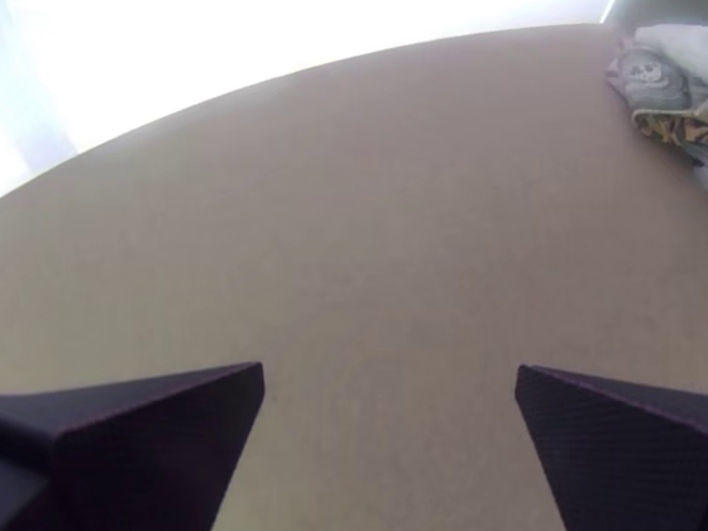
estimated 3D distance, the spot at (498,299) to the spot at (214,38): 565 mm
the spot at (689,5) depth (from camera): 717 mm
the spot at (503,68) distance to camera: 495 mm
